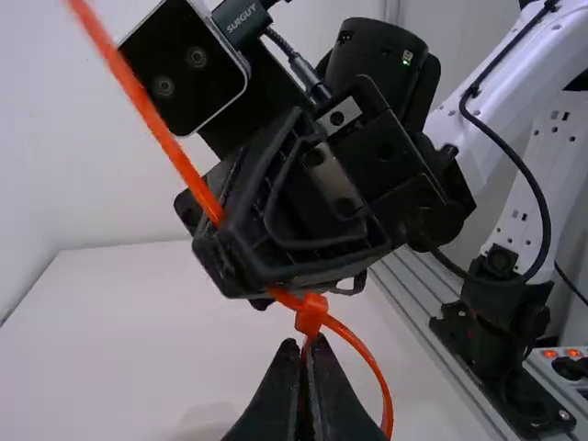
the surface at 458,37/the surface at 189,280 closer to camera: the surface at 189,280
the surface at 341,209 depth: 13.2 centimetres
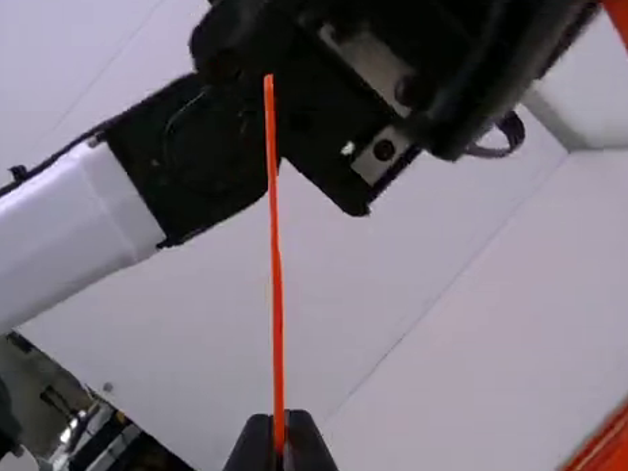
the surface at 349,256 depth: 83.7 centimetres
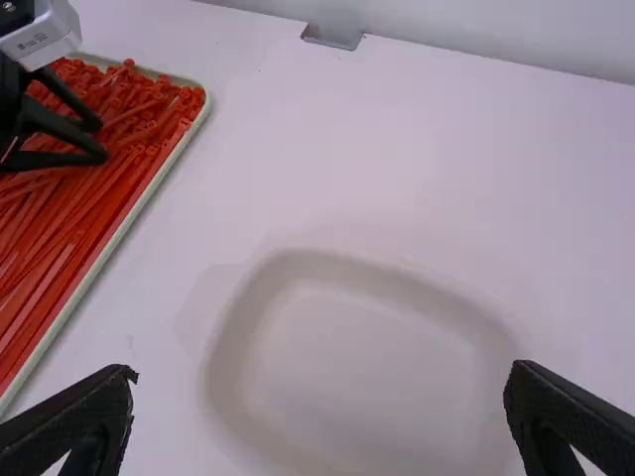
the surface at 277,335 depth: 27.9 centimetres
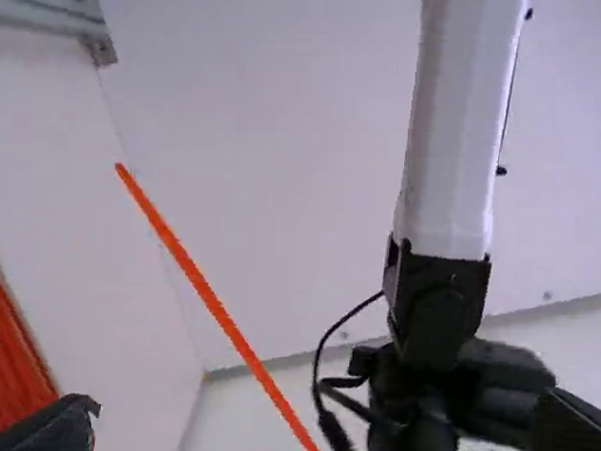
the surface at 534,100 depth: 79.5 centimetres
